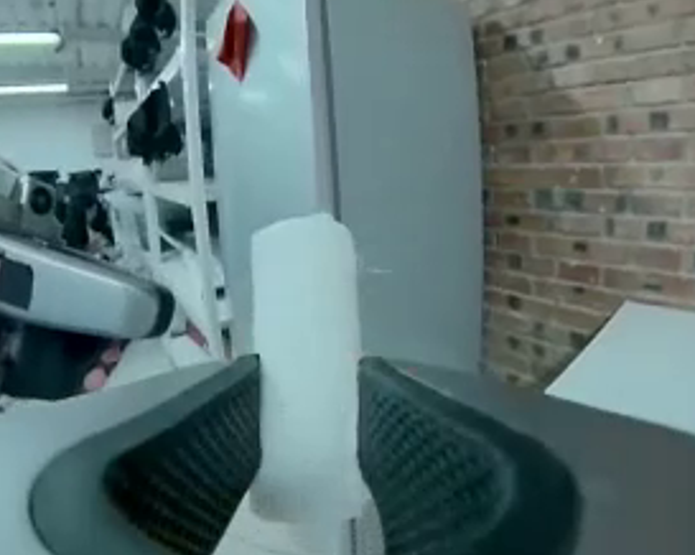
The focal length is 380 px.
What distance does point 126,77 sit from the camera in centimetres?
240.2

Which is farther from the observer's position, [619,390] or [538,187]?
[538,187]

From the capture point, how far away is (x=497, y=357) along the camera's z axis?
4.089 feet

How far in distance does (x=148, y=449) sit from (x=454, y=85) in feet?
3.387

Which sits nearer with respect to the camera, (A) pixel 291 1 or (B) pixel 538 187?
(A) pixel 291 1

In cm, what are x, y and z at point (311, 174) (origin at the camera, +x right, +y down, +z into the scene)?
(-6.5, -18.7, 68.4)

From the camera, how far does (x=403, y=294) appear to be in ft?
3.029

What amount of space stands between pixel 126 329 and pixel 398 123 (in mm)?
760

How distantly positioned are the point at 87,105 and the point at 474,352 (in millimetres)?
4682

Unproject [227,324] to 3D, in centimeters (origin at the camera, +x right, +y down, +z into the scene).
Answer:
(-37.8, 16.1, 122.2)

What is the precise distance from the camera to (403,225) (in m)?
0.872

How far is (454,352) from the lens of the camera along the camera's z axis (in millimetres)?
1139

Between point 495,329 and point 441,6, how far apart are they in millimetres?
976

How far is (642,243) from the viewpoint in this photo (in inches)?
32.48

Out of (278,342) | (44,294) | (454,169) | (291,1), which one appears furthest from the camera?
(454,169)

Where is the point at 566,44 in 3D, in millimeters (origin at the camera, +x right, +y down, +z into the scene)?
(582, -553, 791)

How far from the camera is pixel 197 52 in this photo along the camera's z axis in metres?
0.946

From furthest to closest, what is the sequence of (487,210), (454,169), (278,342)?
(487,210)
(454,169)
(278,342)

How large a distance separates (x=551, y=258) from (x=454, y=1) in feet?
2.489

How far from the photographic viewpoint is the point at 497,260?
116.0cm

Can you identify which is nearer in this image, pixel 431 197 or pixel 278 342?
pixel 278 342

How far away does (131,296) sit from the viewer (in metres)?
0.156

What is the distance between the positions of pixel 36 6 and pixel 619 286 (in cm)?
491.7
